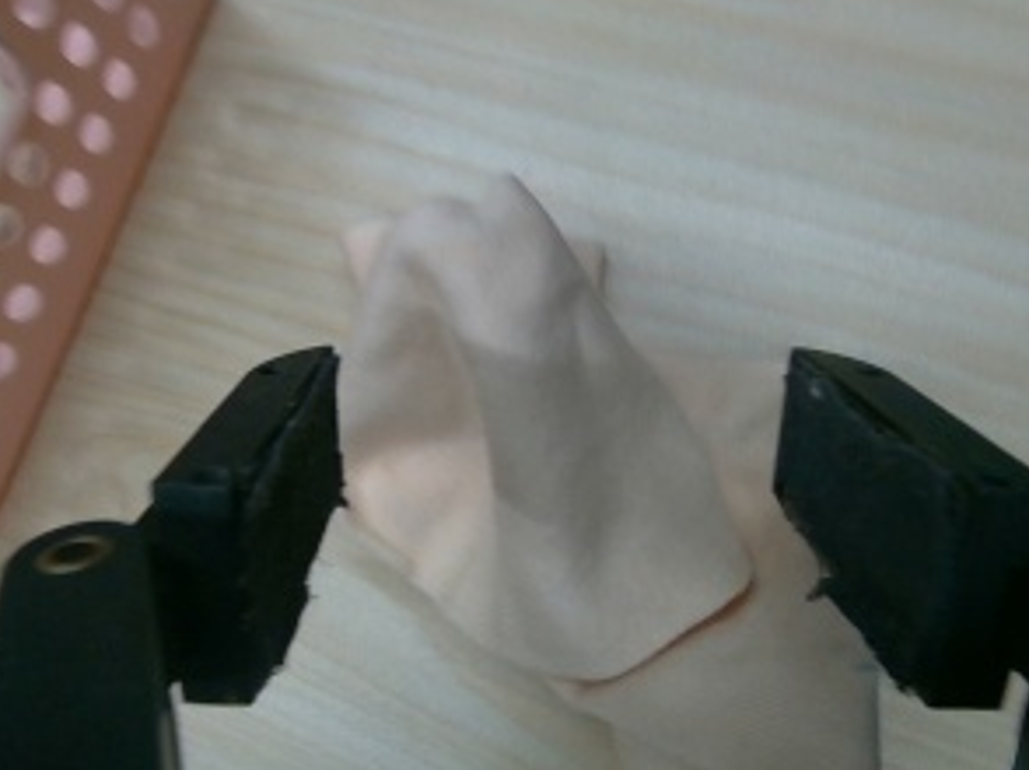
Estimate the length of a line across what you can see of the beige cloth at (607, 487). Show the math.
Actual span ≈ 14.8 cm
Edge pixels: (358, 277), (874, 713)
Span in the image = √((874 - 358)² + (713 - 277)²) = 676 px
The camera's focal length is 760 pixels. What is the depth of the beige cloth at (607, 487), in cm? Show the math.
Distance = focal length · actual span / span in the image = 760 · 14.8 / 676 = 16.6 cm
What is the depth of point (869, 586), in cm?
8.0
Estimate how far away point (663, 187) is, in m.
0.185
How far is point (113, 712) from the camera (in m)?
0.050
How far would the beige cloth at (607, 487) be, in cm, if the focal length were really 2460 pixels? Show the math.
Distance = focal length · actual span / span in the image = 2460 · 14.8 / 676 = 53.9 cm
